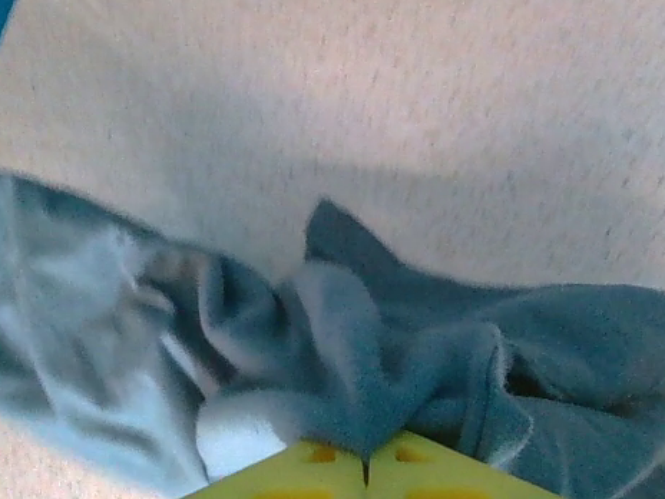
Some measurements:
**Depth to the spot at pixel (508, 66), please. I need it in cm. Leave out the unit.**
39.6

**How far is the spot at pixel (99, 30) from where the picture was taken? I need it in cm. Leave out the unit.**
59.0

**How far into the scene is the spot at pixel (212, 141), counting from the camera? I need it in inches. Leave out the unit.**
19.3

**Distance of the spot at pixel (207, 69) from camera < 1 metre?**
Yes.

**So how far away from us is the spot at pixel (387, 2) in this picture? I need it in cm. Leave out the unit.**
45.2

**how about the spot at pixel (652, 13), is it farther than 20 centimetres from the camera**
Yes.

